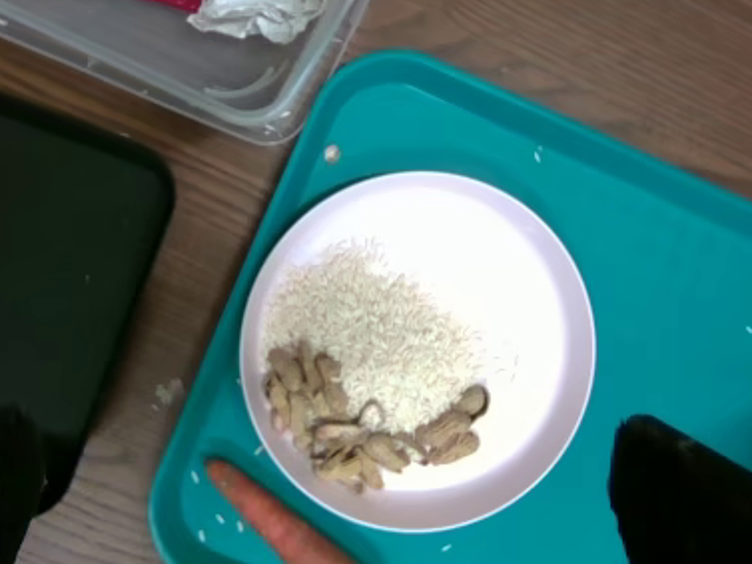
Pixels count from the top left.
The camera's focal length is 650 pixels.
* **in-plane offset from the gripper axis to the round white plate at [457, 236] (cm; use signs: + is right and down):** (6.9, 9.4)
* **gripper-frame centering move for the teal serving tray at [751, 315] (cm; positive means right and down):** (24.4, 14.5)
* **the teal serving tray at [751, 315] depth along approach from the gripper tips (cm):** 23.7
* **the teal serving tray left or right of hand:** right
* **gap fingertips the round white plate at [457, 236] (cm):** 26.5
